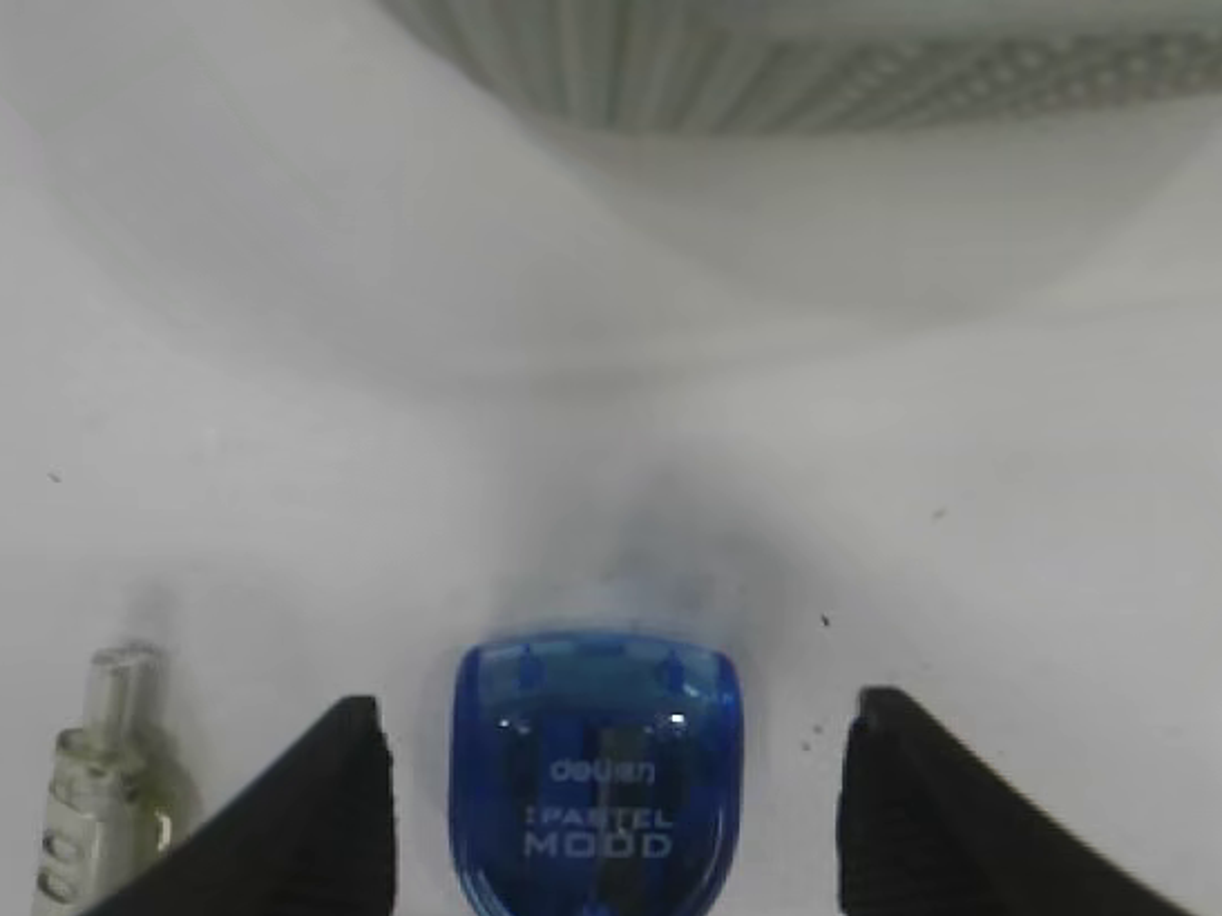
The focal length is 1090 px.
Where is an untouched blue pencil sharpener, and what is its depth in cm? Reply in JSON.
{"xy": [595, 800], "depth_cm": 13.4}
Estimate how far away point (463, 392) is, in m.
0.15
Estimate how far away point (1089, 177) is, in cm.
15.1
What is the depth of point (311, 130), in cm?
14.6
